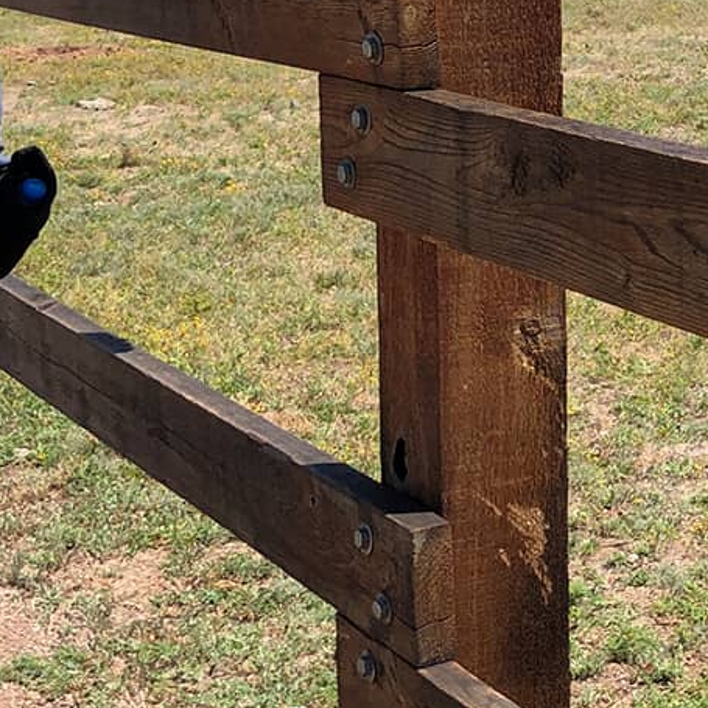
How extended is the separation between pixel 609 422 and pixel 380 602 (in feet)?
12.1

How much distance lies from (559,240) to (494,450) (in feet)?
1.39

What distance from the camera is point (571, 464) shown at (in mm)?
5553

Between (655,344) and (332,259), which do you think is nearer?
(655,344)

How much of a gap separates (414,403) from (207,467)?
25.0 inches

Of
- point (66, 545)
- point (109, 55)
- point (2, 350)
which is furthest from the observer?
point (109, 55)

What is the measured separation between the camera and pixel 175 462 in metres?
2.98

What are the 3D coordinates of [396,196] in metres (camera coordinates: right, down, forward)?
(0.06, -0.21, 2.28)

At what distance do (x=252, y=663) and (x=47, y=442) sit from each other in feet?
5.80

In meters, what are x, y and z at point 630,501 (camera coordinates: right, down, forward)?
(0.87, 0.46, 5.31)

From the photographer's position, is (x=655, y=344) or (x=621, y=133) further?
(x=655, y=344)

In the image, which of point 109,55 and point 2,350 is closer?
point 2,350

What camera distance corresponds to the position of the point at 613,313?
729 centimetres

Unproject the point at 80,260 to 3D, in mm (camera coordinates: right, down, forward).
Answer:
(-1317, -458, 8287)

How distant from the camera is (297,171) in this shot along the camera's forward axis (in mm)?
10299

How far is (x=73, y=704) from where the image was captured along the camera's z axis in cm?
414

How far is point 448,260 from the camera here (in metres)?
2.24

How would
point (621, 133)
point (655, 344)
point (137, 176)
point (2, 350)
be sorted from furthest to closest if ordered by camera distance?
1. point (137, 176)
2. point (655, 344)
3. point (2, 350)
4. point (621, 133)

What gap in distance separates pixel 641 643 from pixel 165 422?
1.82m

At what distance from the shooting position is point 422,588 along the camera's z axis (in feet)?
7.67

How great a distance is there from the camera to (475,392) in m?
2.28

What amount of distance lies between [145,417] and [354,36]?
1031 millimetres

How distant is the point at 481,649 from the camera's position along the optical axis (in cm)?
241
